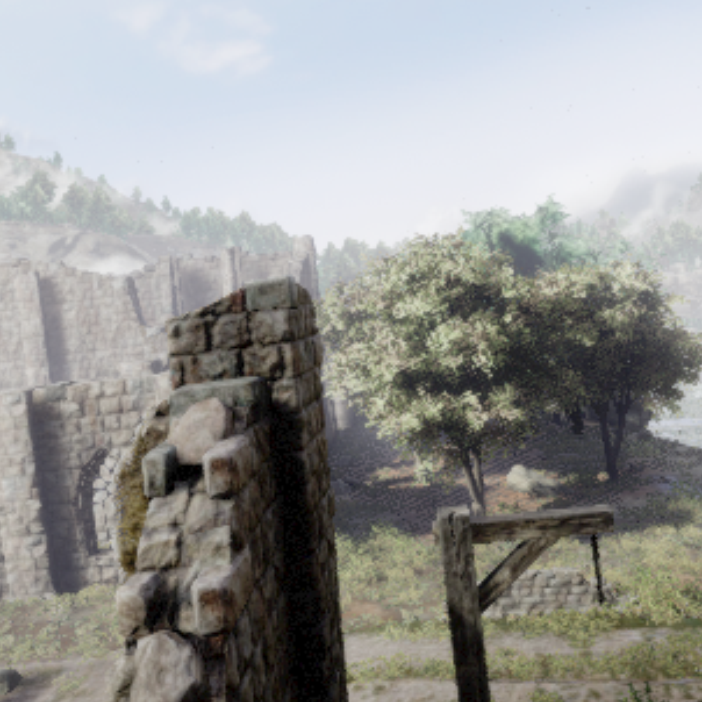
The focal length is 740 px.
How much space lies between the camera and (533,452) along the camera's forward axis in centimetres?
3681

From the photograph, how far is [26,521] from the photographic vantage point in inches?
823

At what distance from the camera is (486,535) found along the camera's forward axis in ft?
21.7

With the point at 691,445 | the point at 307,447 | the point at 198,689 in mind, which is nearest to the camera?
the point at 198,689

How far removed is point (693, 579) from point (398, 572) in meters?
6.84

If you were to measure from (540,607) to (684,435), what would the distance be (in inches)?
1336

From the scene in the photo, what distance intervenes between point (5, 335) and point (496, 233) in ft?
91.0

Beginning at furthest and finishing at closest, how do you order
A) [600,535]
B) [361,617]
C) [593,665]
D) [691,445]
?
[691,445] → [600,535] → [361,617] → [593,665]

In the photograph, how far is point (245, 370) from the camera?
7.57 m

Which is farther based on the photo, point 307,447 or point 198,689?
point 307,447

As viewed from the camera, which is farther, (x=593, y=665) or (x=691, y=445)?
(x=691, y=445)

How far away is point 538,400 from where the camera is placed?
20.6 meters

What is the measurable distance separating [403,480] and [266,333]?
26.3 m

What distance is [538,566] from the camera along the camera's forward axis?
18263 mm

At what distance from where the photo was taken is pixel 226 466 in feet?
19.6

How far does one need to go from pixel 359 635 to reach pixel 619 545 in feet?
24.9

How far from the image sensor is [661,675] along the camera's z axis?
1261cm

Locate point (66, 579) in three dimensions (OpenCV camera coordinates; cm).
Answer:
(-809, 651, 2133)

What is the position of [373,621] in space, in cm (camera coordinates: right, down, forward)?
(49, 598, 1661)

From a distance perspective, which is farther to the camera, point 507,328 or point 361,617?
point 507,328

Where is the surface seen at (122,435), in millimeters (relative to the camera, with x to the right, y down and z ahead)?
(-6398, 2373, 20855)

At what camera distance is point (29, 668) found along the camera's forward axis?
54.2ft

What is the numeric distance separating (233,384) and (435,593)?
12550 millimetres
